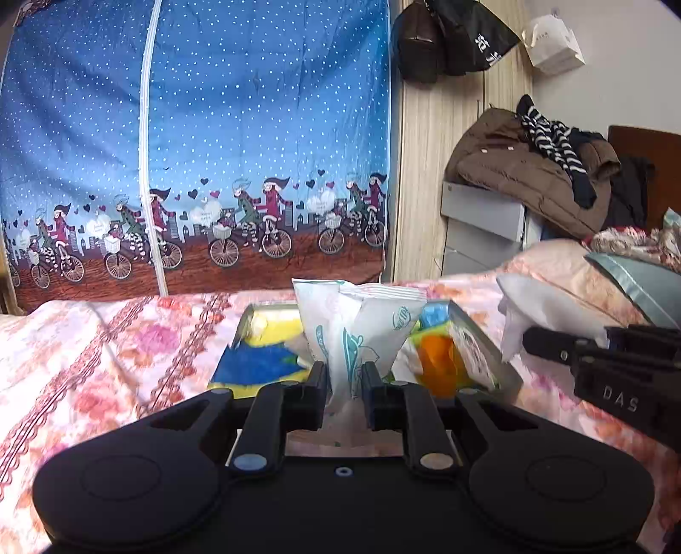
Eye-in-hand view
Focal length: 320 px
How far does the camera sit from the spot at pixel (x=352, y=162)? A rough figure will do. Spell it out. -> One thousand six millimetres.
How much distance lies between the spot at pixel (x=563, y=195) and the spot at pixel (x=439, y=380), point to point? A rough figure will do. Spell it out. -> Six hundred ninety-nine millimetres.
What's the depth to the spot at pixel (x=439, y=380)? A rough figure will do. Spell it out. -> Three hundred fifty-six millimetres.
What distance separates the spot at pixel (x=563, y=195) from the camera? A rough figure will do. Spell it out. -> Six hundred ninety-three millimetres.
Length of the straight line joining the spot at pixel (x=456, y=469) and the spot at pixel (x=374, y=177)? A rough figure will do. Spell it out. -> One thousand one hundred five millimetres.
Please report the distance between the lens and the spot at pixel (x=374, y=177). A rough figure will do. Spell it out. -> One thousand sixty-three millimetres.
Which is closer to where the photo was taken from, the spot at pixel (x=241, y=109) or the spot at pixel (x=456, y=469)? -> The spot at pixel (x=456, y=469).
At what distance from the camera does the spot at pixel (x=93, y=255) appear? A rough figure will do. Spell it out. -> Seven hundred ninety-three millimetres.
